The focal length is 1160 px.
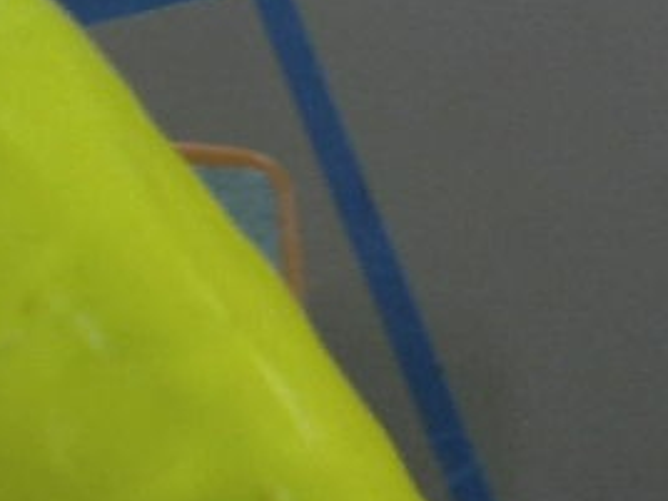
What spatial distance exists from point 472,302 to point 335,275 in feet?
0.125

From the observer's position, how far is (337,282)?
11.68 inches

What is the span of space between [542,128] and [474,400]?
0.257 feet

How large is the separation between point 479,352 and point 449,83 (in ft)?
0.241

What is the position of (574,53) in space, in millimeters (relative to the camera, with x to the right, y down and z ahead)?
(68, -56, 328)

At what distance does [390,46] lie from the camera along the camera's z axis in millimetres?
313

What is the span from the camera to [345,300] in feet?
0.971

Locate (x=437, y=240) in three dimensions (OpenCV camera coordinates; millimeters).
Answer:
(27, -3, 306)

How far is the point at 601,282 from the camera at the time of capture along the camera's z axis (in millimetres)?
317

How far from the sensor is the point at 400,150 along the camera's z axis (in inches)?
12.12

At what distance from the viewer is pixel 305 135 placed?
0.301 m

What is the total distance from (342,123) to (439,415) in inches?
3.16

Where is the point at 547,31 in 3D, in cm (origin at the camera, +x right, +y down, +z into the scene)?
(6.0, -6.2, 32.7)

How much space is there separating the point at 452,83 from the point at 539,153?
0.031 metres

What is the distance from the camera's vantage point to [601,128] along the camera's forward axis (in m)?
0.326

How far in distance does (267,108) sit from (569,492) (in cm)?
12.8

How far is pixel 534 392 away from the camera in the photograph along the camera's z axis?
30.6 cm

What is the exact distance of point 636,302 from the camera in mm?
319
